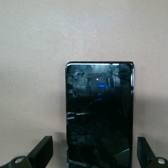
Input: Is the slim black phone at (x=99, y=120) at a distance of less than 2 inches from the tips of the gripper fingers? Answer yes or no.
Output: yes
